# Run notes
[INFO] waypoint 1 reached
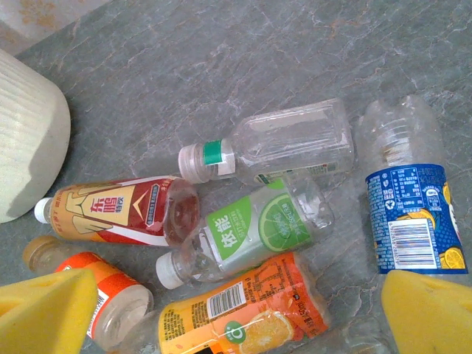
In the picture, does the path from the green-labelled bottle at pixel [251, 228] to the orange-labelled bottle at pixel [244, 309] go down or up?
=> down
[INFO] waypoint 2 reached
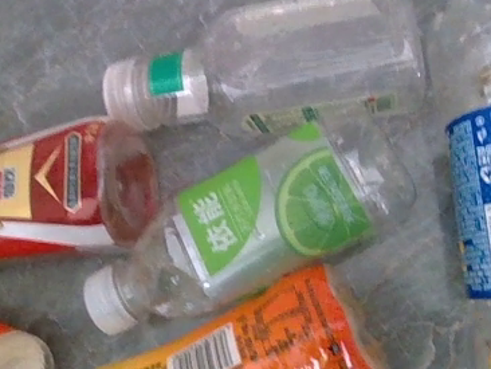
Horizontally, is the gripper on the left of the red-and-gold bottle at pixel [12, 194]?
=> no
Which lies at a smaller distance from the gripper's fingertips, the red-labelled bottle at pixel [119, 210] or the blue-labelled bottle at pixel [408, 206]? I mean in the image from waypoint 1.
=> the blue-labelled bottle
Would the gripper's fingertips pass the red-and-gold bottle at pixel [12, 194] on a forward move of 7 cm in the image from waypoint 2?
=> no
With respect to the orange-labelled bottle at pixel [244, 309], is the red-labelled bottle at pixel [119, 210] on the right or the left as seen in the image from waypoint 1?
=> left
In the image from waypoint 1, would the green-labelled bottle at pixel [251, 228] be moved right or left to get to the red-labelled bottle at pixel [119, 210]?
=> left
